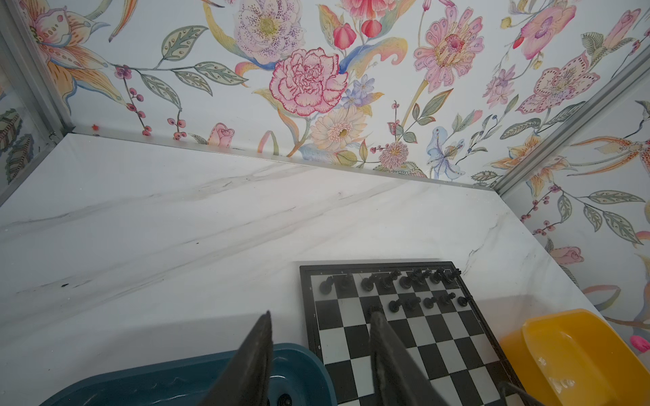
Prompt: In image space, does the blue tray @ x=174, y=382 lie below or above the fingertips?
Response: Below.

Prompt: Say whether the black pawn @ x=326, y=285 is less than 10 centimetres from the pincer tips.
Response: No.

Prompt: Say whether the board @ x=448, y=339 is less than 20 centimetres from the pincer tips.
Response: No.

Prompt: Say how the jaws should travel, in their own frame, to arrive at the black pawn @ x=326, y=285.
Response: 1.0 centimetres to the right / 17.0 centimetres down / 18.4 centimetres forward.

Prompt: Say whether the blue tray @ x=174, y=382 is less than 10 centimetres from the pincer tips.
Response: No.

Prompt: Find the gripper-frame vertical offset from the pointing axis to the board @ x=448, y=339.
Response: 25.1 centimetres down.

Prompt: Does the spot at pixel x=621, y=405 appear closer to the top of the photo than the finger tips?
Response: No.

